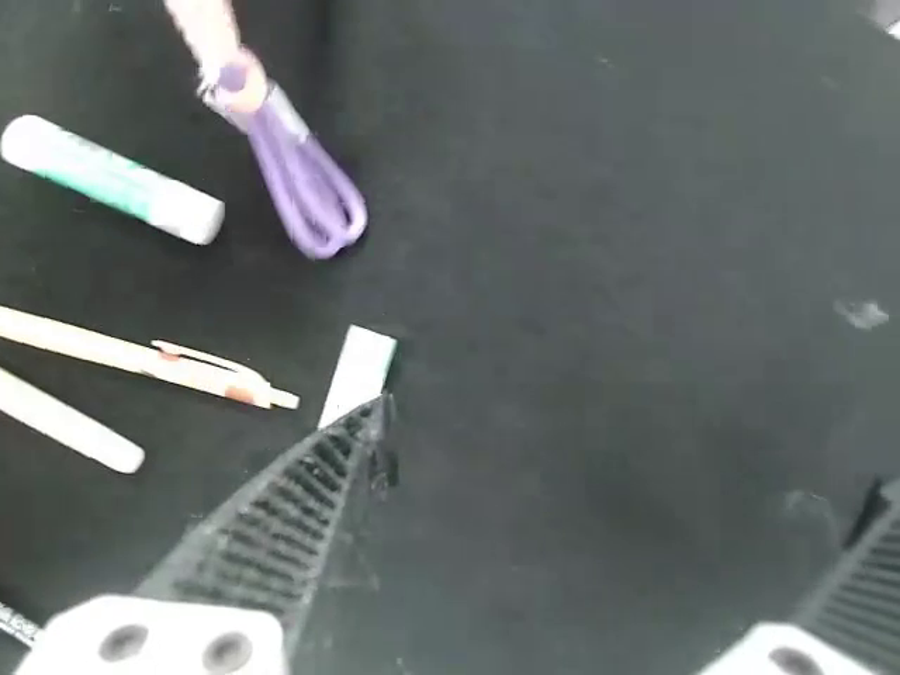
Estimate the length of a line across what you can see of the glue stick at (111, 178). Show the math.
Physical span: about 2.1 cm
Opposite edges: (101, 202), (121, 157)
Span in the image = sqrt((121 - 101)^2 + (202 - 157)^2) = 49 px
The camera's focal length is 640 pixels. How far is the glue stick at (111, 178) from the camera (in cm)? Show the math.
Depth = focal length * physical span / span in the image = 640 * 2.1 / 49 = 27.4 cm
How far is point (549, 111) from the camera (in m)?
0.318
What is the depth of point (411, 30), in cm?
31.7
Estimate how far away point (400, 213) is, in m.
0.296
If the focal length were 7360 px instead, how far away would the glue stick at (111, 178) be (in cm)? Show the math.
Depth = focal length * physical span / span in the image = 7360 * 2.1 / 49 = 315.4 cm
